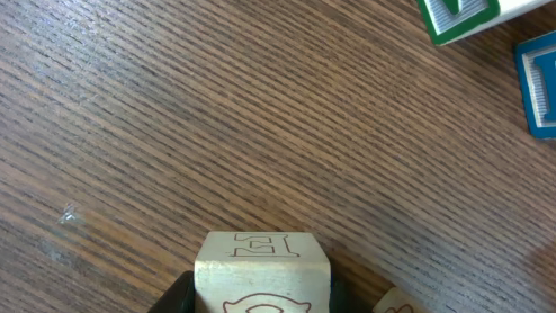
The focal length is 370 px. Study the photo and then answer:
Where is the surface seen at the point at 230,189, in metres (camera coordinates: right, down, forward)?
(-0.014, 0.010, 0.108)

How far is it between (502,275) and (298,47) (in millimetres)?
95

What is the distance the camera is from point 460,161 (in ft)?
0.375

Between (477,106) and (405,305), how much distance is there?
6.3cm

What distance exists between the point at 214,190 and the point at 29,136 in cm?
5.6

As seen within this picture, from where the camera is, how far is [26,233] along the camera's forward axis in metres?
0.103

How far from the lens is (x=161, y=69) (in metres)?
0.104

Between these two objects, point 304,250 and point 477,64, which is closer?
point 304,250

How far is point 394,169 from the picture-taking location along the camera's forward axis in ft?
0.368

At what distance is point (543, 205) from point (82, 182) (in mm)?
141

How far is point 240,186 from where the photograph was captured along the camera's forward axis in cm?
10.8

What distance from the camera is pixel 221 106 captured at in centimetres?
10.6

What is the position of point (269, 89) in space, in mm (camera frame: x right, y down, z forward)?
(-3, -20, 108)

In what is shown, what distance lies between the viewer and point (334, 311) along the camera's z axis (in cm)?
8.0

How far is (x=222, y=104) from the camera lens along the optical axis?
10.6cm

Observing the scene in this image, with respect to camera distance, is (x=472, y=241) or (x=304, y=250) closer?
(x=304, y=250)

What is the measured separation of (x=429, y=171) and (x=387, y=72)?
33 mm

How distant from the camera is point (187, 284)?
8.2cm

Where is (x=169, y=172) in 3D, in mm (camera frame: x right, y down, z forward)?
(-32, 5, 106)

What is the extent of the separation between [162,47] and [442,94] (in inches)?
3.33
